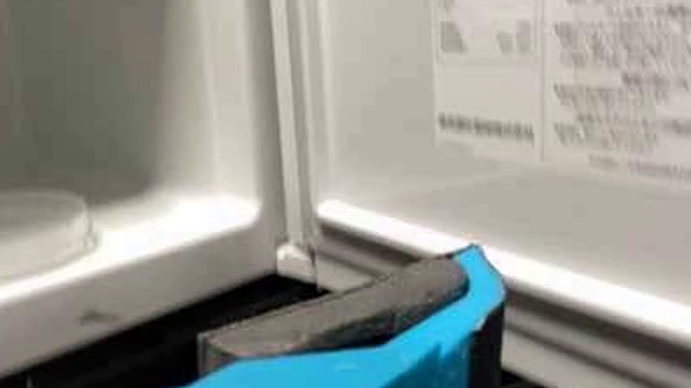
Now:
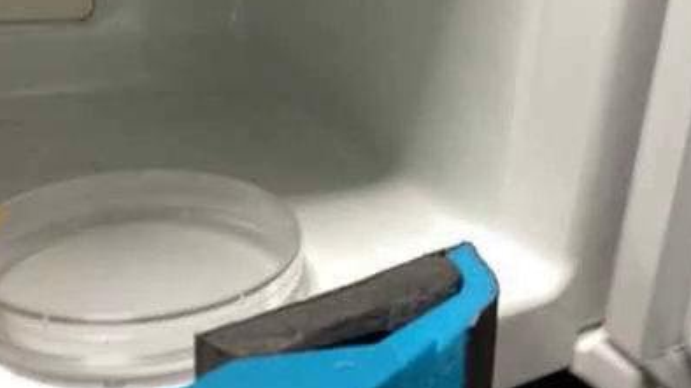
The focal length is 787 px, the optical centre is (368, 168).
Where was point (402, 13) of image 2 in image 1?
[137, 81]
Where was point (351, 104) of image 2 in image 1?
[115, 152]
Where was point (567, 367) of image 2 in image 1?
[275, 272]
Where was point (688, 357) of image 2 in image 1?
[320, 226]
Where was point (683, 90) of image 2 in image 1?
[286, 85]
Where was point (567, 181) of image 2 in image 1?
[246, 152]
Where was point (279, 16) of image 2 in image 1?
[51, 106]
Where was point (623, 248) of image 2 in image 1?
[284, 183]
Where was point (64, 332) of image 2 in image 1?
out of view
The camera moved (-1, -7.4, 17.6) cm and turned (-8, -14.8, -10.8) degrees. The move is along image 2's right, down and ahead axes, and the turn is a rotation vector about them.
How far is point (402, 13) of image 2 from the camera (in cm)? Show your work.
Same point in image 1: (137, 81)
Lens distortion: small
Without the rotation = (137, 81) rotated by (8, 14.8, 10.8) degrees = (373, -50)
Parallax in y = -50 - 13 = -63 px
Pixels from centre = -50 - 168 = -218 px
Depth = (focal length * move down - pixels from centre * move ahead) / parallax = (787 * (-7.4) - (-218) * 17.6) / (-63) = (-5823.8 - (-3836.8)) / (-63) = -1987 / (-63) = 31.5 cm
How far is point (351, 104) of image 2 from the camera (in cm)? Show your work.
Same point in image 1: (115, 152)
Lens distortion: small
Without the rotation = (115, 152) rotated by (8, 14.8, 10.8) degrees = (341, 17)
Parallax in y = 17 - 104 = -87 px
Pixels from centre = 17 - 168 = -151 px
Depth = (focal length * move down - pixels from centre * move ahead) / parallax = (787 * (-7.4) - (-151) * 17.6) / (-87) = (-5823.8 - (-2657.6)) / (-87) = -3166.2 / (-87) = 36.4 cm
